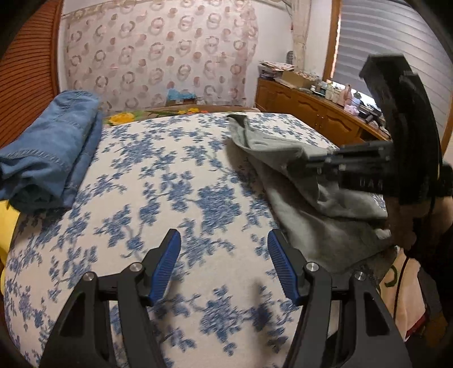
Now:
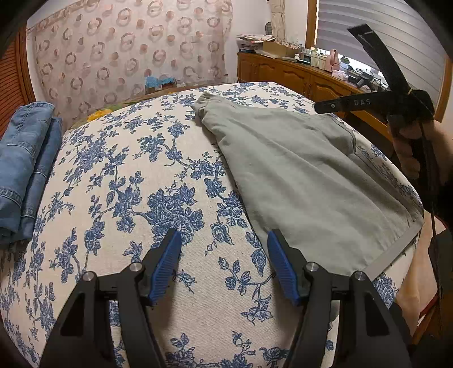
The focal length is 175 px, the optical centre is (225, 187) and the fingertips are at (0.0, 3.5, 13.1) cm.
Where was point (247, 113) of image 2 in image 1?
[269, 140]
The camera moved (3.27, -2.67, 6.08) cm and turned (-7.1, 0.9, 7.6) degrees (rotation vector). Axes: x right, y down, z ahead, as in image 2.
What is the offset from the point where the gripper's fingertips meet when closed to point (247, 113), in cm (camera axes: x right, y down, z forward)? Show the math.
In image 1: (269, 140)
Lens distortion: too large to triangulate
Estimated depth ≈ 23.2 cm
Right of the camera ≈ 3.1 cm
Down from the camera ≈ -10.6 cm
Offset = (right, down, depth) - fingertips = (3.1, -10.6, 23.2) - (0.0, 3.5, 13.1) = (3.1, -14.1, 10.1) cm
Would closing now pinch that exact spot? no
